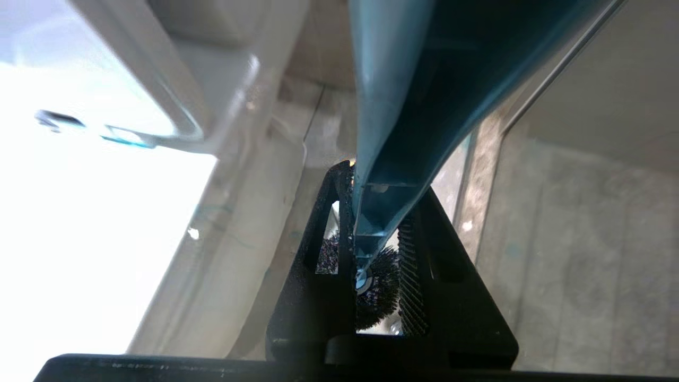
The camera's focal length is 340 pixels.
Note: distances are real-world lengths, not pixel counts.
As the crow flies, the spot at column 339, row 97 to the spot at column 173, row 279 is 21 inches.
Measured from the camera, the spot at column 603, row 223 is 24 inches away.
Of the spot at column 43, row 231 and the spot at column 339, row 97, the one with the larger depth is the spot at column 339, row 97.
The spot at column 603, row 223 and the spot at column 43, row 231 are 31 inches apart.
